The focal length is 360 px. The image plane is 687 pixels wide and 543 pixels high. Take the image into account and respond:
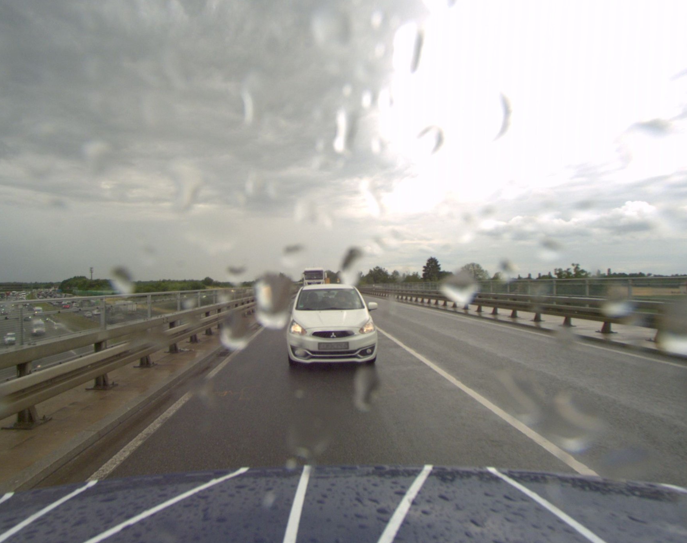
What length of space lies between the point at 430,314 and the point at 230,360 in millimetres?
11539

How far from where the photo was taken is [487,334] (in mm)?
10716

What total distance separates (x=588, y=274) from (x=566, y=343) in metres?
55.3

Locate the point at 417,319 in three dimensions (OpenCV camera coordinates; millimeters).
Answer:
(2942, 1991, 14978)

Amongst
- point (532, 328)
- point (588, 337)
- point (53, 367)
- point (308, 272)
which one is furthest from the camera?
point (308, 272)

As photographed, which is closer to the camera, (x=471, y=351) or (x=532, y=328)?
(x=471, y=351)

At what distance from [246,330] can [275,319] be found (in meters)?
4.31

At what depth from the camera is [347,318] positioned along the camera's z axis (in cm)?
705

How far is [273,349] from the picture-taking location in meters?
8.93

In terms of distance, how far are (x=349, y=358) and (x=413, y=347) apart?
2.97m

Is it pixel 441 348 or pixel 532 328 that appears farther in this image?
pixel 532 328

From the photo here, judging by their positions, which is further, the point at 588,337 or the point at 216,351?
the point at 588,337

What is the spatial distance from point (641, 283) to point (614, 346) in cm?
542

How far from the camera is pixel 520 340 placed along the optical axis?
9769 mm

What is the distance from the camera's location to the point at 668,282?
37.3ft

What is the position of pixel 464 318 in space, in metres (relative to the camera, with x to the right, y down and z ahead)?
(4.80, 1.91, 15.01)

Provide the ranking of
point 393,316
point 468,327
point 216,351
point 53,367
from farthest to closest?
point 393,316 > point 468,327 > point 216,351 > point 53,367

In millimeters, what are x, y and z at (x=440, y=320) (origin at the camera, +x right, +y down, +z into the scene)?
(3724, 1939, 14487)

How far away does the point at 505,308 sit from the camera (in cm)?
1341

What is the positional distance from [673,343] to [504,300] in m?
5.58

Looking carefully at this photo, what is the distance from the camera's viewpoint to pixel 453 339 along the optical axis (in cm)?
996

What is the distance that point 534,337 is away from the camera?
10.0 metres

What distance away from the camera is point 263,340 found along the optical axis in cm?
1022
